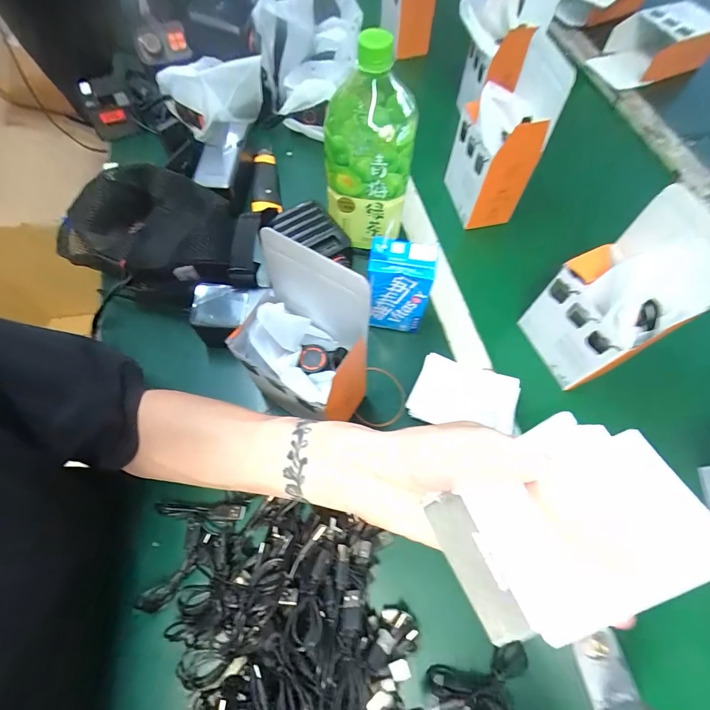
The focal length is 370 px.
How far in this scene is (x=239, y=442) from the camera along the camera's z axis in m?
0.261

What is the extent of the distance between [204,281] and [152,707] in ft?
1.254

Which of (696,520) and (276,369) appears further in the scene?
(276,369)

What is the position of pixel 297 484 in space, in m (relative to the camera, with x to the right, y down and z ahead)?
(-0.038, 0.085, 0.241)

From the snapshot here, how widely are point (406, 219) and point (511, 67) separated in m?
0.210

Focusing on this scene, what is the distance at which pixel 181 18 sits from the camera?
49.5 cm

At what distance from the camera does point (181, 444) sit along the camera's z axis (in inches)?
10.91

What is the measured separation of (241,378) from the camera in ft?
1.422

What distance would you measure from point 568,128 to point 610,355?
25.4 centimetres

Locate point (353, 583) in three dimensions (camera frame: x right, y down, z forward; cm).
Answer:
(-0.1, 18.5, 29.6)

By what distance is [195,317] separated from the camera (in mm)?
386

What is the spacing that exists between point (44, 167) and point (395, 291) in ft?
6.025

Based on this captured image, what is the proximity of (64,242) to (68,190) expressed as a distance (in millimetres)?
1496

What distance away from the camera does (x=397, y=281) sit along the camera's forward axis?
355 millimetres

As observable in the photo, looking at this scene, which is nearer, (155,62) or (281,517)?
(281,517)

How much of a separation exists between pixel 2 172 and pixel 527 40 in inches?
78.42

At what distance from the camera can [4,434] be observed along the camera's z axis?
263 mm

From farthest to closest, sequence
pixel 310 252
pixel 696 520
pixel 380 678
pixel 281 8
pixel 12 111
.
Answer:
pixel 12 111, pixel 281 8, pixel 380 678, pixel 310 252, pixel 696 520

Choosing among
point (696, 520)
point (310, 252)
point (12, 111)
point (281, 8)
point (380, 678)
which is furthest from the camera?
point (12, 111)

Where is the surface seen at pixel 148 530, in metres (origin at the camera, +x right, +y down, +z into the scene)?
(-0.186, 0.158, 0.331)

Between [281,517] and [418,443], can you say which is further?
[281,517]

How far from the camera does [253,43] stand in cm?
55.8

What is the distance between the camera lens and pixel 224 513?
1.101 ft
